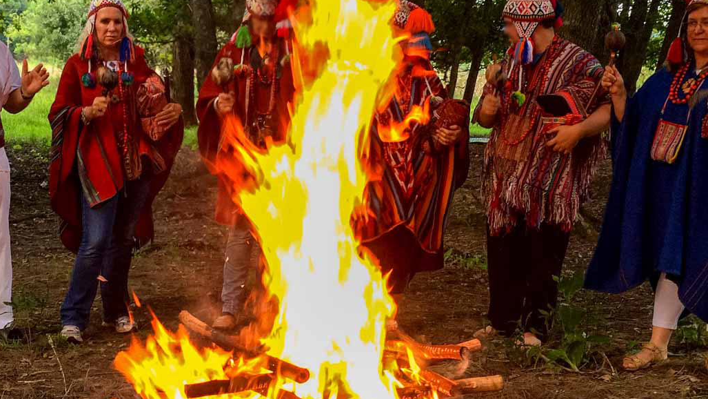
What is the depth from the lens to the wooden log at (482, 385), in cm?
359.8
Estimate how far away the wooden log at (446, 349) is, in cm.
375.0
